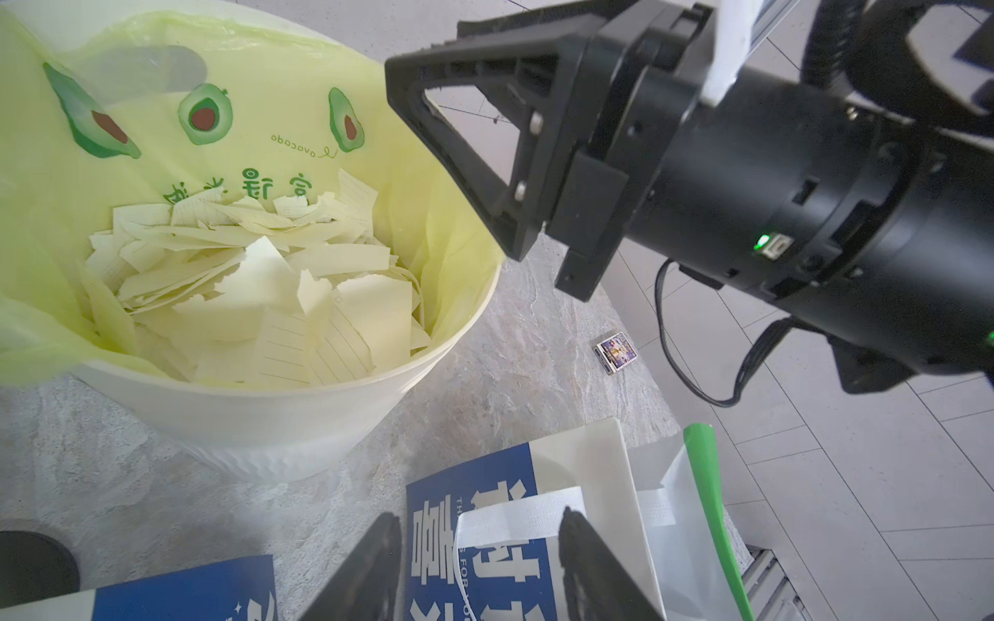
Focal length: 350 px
Q1. If the robot clears objects from right to left in the image, which does it pick first, the takeout receipts at (258, 290) or the white bag handle at (516, 519)?
A1. the white bag handle

Q2. From the camera's viewpoint, would 'go right of the white bag handle at (516, 519)' be a good hint for finding the takeout receipts at (258, 290)?
A2. no

